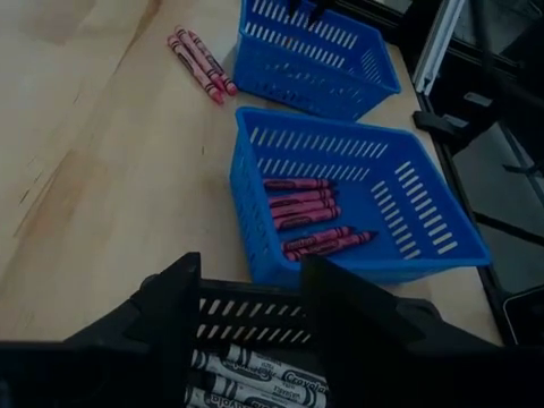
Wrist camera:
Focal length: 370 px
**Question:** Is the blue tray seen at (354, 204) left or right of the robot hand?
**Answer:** right

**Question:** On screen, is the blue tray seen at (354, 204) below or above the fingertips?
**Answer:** above

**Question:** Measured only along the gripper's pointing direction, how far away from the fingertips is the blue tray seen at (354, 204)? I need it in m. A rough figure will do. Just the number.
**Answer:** 0.19

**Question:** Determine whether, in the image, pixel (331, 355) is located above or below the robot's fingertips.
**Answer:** below

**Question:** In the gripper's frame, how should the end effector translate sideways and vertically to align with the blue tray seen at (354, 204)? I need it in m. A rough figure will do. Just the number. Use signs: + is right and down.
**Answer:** 0.10, 0.04

